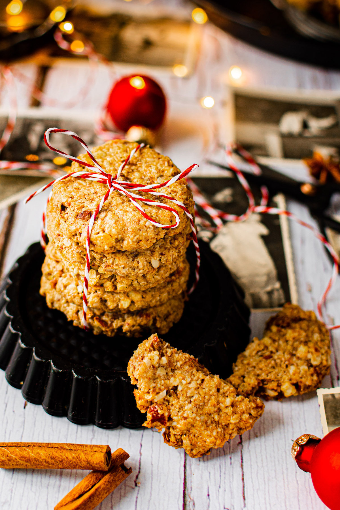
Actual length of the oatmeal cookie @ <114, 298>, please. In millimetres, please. It comes to about 69 millimetres.
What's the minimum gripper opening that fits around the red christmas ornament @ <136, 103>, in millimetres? Close to 40 millimetres.
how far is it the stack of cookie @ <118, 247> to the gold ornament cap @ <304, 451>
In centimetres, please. Looks like 13.0 centimetres.
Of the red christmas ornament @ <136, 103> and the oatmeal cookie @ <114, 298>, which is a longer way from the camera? The red christmas ornament is deeper.
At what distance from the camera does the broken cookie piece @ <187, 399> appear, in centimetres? That's 31.9 centimetres.
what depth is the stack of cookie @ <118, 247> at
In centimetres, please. About 30.6 centimetres from the camera.
